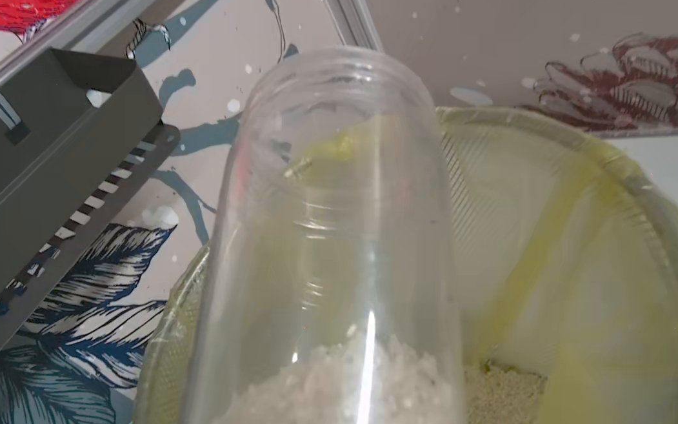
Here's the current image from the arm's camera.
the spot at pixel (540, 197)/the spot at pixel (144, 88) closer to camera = the spot at pixel (540, 197)
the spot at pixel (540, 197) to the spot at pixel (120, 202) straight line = 26 centimetres
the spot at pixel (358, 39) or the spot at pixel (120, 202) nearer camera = the spot at pixel (120, 202)
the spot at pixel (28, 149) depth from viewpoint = 34 centimetres
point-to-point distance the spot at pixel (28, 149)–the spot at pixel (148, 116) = 12 centimetres
